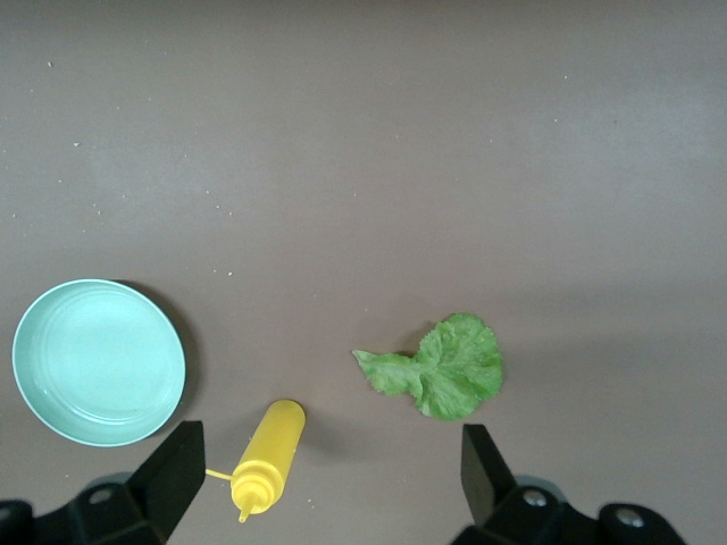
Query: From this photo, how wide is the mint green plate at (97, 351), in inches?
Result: 7.7 inches
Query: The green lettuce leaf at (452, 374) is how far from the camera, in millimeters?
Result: 505 millimeters
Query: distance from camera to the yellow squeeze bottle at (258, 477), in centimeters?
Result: 37.9 centimeters
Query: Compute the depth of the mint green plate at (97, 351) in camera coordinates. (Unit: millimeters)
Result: 517 millimeters
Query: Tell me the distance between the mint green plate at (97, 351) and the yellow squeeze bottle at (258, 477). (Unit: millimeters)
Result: 277 millimeters
